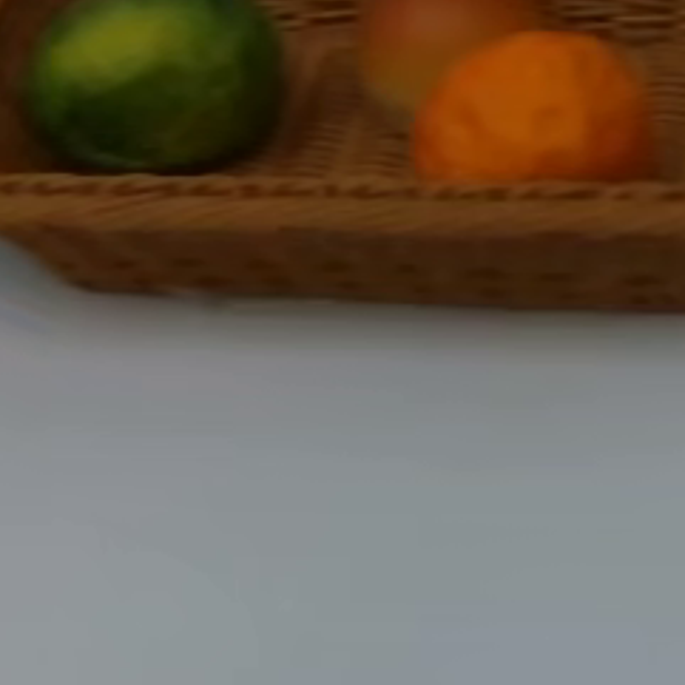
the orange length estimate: 68 millimetres
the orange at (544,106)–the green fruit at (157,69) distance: 128 millimetres
